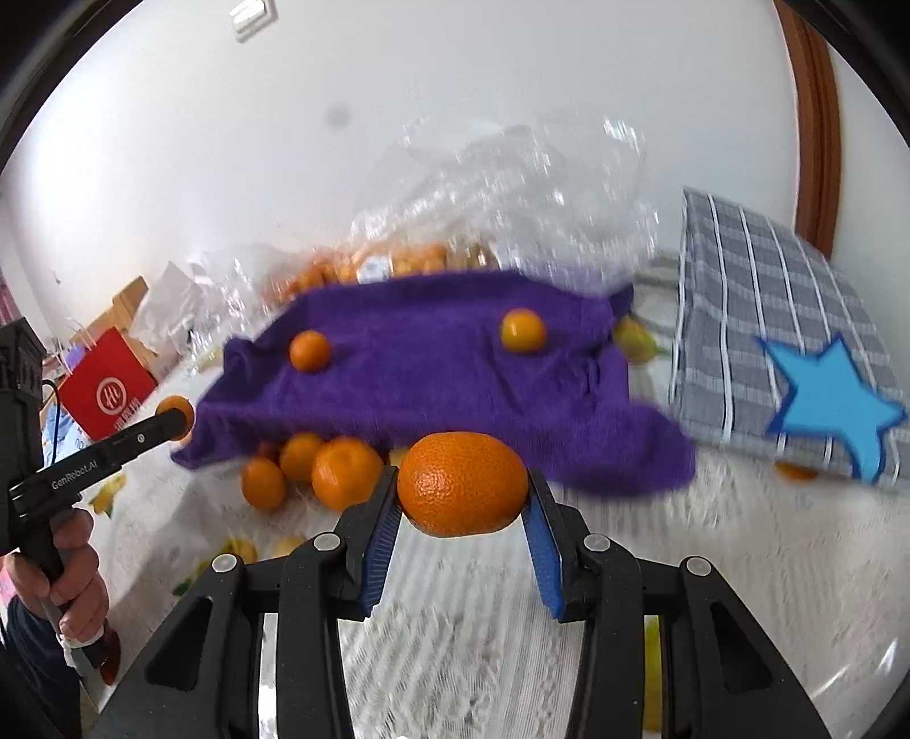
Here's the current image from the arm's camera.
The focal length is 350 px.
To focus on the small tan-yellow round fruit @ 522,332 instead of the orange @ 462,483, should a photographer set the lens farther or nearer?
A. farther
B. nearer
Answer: A.
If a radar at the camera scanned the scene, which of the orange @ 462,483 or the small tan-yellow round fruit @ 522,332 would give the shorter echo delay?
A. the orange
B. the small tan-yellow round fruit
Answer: A.
